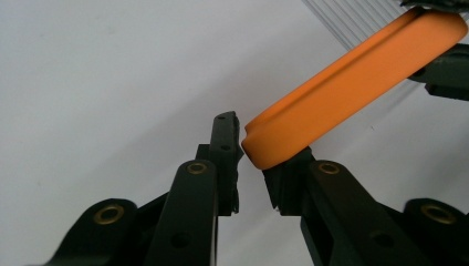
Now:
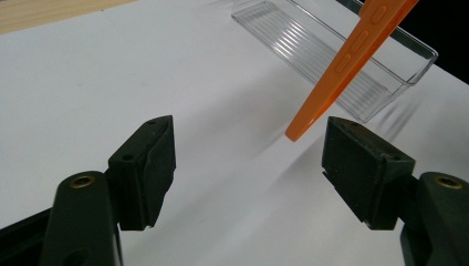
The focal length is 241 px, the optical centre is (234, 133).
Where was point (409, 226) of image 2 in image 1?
on the gripper
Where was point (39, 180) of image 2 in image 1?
[21, 142]
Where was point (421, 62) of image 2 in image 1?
out of view
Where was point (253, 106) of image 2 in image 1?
[240, 53]
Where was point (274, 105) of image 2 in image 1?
[266, 51]
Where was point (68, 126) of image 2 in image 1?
[38, 86]
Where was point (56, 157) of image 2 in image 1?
[33, 120]
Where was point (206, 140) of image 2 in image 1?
[181, 97]
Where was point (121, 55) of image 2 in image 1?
out of view
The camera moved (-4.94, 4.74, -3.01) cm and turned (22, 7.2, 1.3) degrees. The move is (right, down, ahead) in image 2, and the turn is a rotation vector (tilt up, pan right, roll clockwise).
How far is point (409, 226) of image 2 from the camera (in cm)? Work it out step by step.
Match in image 1: it moves with the camera, so can't triangulate
Estimated depth ≈ 6.9 cm
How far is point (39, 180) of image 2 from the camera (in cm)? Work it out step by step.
Match in image 1: (21, 142)
Lens distortion: small
Corrected for the turn = (21, 142) rotated by (-22, -7.2, -1.3) degrees = (-67, 257)
Disparity in x = -67 − 39 = -106 px
Pixels from centre = -67 − 234 = -301 px
Depth = (focal length × move right − pixels from centre × move ahead) / disparity = (241 × (-4.94) − (-301) × (-3.01)) / (-106) = (-1190.54 − 906.01) / (-106) = -2096.55 / (-106) = 19.8 cm
